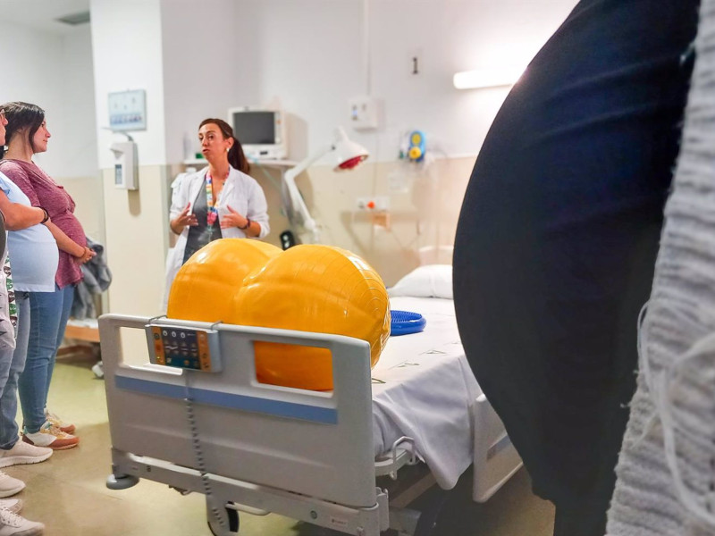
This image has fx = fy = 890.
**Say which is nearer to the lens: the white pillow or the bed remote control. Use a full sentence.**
Between the white pillow and the bed remote control, the one more in the foreground is the bed remote control.

